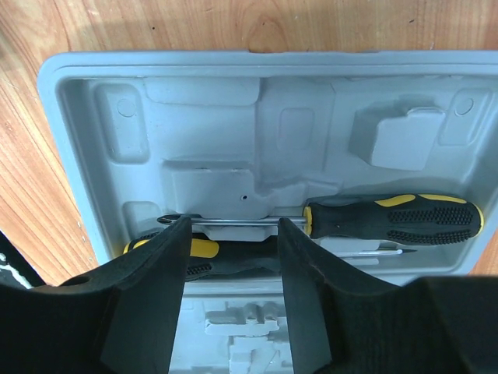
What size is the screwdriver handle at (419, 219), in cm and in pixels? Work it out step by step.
Real size ≈ 8.2 cm
Edges: (307, 219), (483, 219)
Size in the image = 483 - 307 = 176 px
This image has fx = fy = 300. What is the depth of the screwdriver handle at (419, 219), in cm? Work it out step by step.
Depth = focal length * real size / size in the image = 300 * 8.2 / 176 = 14.0 cm
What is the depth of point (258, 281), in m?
0.165
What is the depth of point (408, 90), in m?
0.129
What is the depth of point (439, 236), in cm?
14.2
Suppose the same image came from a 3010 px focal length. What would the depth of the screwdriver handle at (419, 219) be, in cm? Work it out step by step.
Depth = focal length * real size / size in the image = 3010 * 8.2 / 176 = 140.2 cm
